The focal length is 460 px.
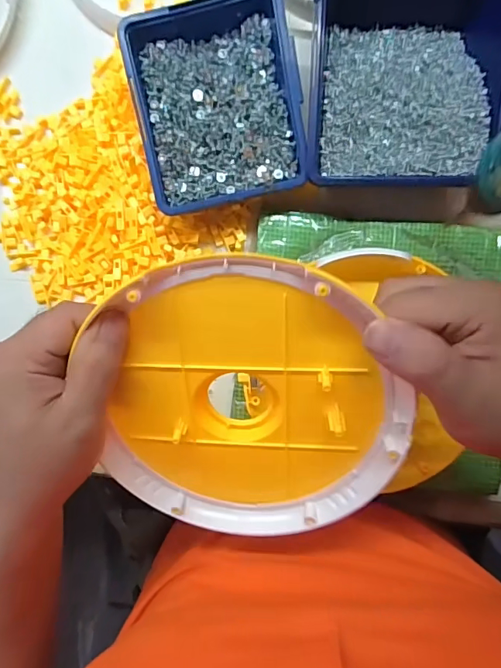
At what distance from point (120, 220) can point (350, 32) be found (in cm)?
24.0

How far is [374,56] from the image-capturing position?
1.257ft

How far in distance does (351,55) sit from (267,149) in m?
0.096

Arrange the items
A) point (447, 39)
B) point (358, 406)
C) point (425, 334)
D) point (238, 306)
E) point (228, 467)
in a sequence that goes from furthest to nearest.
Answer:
point (447, 39) > point (228, 467) > point (358, 406) > point (238, 306) > point (425, 334)

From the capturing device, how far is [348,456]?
0.877 ft

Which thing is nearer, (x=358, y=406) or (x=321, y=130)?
(x=358, y=406)

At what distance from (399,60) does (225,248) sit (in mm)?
191

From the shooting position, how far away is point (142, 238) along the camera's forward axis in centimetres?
39.8

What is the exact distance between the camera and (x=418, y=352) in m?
0.202

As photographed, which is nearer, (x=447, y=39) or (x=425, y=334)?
(x=425, y=334)

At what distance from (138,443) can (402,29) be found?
1.269 feet

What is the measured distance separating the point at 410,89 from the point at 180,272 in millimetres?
263

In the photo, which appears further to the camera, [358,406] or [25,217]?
[25,217]

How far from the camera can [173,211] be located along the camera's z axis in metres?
0.371

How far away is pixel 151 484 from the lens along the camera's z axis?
0.965ft

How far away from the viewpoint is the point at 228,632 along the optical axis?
246 mm

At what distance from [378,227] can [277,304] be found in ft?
0.676

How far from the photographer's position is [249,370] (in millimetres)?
247

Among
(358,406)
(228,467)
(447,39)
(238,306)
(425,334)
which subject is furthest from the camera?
(447,39)

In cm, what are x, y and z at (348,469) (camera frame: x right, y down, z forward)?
(5.9, 8.2, 27.1)

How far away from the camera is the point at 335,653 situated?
214mm

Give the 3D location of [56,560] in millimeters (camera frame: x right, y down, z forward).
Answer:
(-134, 156, 294)

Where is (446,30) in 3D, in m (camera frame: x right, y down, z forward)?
(0.157, -0.243, 0.411)
